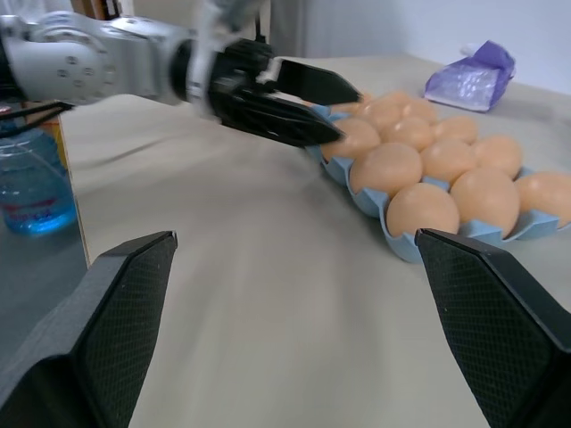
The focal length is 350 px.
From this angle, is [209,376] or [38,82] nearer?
[209,376]

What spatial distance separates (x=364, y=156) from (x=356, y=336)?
123mm

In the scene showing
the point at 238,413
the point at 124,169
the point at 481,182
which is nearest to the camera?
the point at 238,413

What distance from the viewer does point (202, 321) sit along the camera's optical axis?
0.176m

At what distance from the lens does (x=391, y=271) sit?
0.702 feet

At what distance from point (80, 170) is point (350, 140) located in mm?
228

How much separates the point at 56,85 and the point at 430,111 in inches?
12.37

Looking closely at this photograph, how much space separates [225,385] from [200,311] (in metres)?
0.043

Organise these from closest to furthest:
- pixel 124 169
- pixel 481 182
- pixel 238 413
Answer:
pixel 238 413 < pixel 481 182 < pixel 124 169

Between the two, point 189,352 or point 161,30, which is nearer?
point 189,352

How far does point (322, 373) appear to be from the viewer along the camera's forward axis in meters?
0.155

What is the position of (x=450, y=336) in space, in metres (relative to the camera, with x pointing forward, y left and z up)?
(0.085, -0.042, -0.031)

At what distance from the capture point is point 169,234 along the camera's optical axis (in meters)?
0.105

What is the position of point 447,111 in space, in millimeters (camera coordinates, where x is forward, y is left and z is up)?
(501, -242, 144)

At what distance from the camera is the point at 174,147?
34.8 centimetres

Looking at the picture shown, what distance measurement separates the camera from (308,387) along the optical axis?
0.149 metres

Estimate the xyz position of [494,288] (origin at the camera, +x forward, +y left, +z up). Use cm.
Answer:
(6.9, -4.3, -1.5)

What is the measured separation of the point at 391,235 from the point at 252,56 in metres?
0.156

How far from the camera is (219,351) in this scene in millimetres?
162

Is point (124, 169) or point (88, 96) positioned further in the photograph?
point (124, 169)

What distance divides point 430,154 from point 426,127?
41 mm

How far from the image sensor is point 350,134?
262 mm

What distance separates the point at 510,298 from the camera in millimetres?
65
